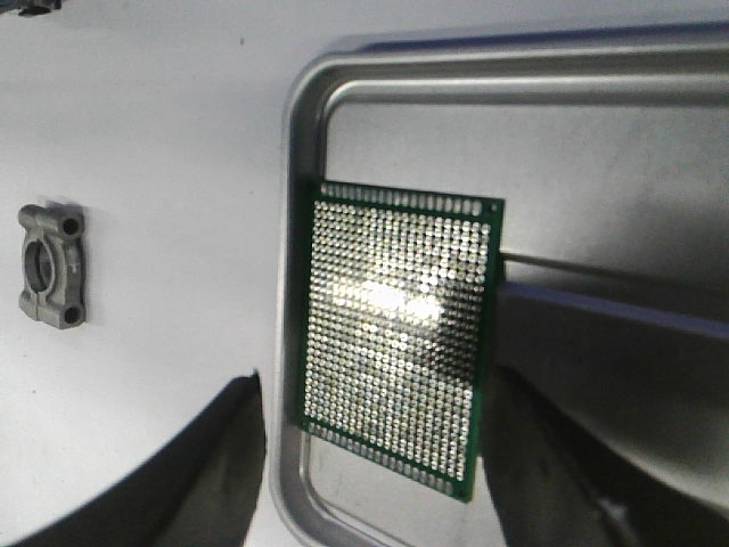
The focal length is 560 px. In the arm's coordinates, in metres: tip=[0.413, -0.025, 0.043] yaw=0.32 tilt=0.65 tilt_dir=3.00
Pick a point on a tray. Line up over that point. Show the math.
Tray: at (299, 184)
Where the gripper would land: (451, 372)
Error right in the image ≈ -0.047 m
Error up in the image ≈ 0.050 m
Image right, in the arm's axes = (cos(yaw), sin(yaw)) = (cos(0.32), sin(0.32)) = (0.949, 0.315)
Image up, in the arm's axes = (-sin(yaw), cos(yaw)) = (-0.315, 0.949)
Move = error right × image right + error up × image up = -0.047 × (0.949, 0.315) + 0.050 × (-0.315, 0.949) = (-0.060, 0.033) m
New position = tip + move = (0.413, -0.025) + (-0.060, 0.033) = (0.353, 0.008) m
Distance to move = √((-0.060)² + 0.033²) = 0.068 m
Already lined up (within 0.02 m)? 0.068 ≥ 0.02, so no
